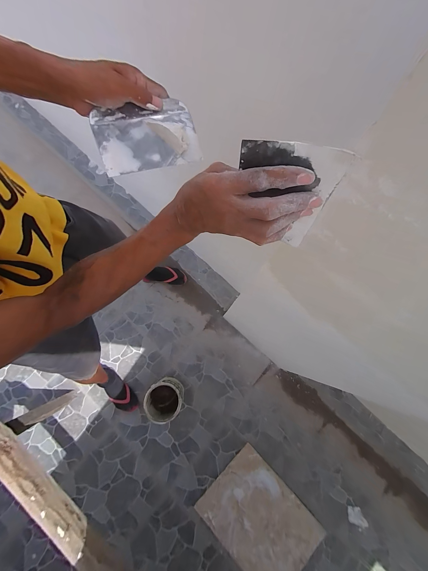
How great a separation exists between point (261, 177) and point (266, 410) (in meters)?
1.144

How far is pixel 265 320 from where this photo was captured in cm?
115.9

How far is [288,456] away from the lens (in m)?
1.026

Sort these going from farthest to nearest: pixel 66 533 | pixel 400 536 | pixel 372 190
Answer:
pixel 400 536
pixel 66 533
pixel 372 190

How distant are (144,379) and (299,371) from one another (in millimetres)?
770

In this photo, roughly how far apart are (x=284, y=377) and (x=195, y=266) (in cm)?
76.8

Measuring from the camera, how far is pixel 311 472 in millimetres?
1008

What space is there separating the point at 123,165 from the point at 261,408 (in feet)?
3.773

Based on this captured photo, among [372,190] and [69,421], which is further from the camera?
[69,421]

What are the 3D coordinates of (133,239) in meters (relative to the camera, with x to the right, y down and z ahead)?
(-0.109, -0.062, 0.293)

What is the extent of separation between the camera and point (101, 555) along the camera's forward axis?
55.1cm

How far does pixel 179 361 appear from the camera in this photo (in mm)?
1126

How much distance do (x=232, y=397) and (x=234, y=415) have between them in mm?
77

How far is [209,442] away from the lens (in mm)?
1032

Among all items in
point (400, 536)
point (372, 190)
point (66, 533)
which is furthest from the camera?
point (400, 536)

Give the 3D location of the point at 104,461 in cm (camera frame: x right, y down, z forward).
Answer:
(-52.4, 84.4, 103.6)

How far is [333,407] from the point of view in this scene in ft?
3.562

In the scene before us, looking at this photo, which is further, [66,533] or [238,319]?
[238,319]

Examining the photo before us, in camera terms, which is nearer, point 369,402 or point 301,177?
point 301,177

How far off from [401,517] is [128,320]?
158.8 cm

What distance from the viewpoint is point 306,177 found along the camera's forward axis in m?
0.194

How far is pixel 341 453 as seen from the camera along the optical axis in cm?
103.3

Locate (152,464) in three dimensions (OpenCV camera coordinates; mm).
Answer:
(-293, 848, 1025)
